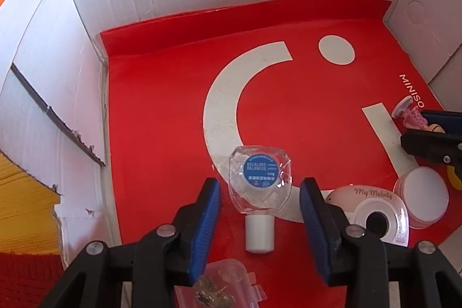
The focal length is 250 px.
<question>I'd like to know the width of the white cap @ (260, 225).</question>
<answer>Approximately 0.013 m.</answer>
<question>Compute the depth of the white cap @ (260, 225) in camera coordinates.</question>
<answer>Approximately 0.110 m.</answer>
